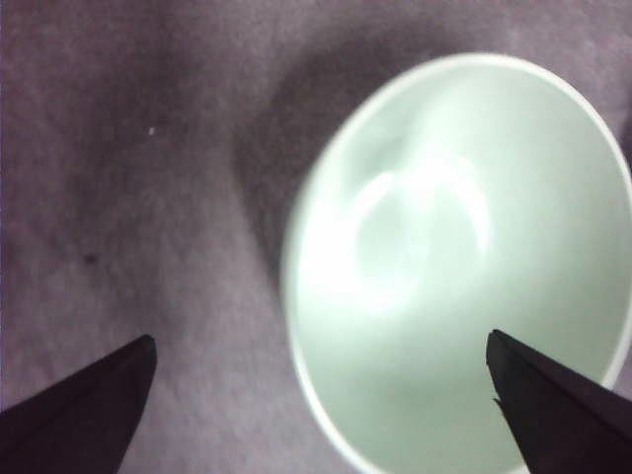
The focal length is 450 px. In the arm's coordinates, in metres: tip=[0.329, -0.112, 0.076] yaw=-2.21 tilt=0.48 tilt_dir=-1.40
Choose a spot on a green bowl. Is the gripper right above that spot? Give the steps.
Green bowl: at (461, 211)
Spot straight below the gripper: (293, 322)
Offset right in the image ≈ 0.082 m
Offset up in the image ≈ 0.039 m
Image right, in the arm's axes = (cos(yaw), sin(yaw)) = (cos(-2.21), sin(-2.21)) = (-0.597, -0.803)
Image up, in the arm's axes = (-sin(yaw), cos(yaw)) = (0.803, -0.597)
Move = offset right · image right + offset up · image up = 0.082 · (-0.597, -0.803) + 0.039 · (0.803, -0.597) = (-0.018, -0.089) m
Goal = tip + move = (0.329, -0.112) + (-0.018, -0.089) = (0.311, -0.201) m
Length of the move = √((-0.018)² + (-0.089)²) = 0.091 m
Lined up (within 0.02 m)? 0.091 ≥ 0.02, so no
